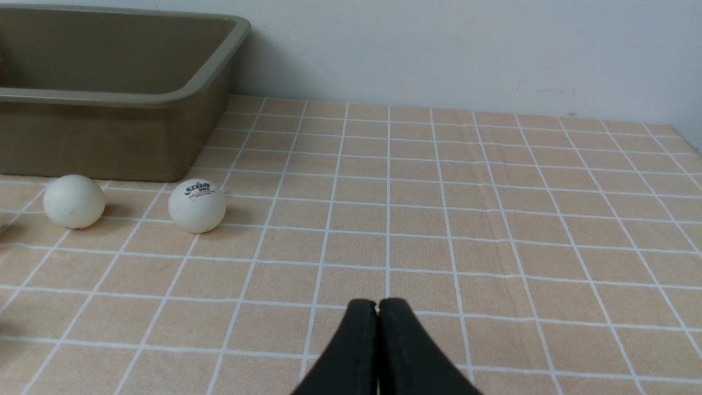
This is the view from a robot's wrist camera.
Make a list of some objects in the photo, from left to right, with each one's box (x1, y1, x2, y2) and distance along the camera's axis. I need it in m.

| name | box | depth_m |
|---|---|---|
| brown plastic bin | [0, 5, 250, 182] | 0.362 |
| white ball | [43, 174, 105, 229] | 0.354 |
| white ball | [168, 179, 227, 233] | 0.353 |

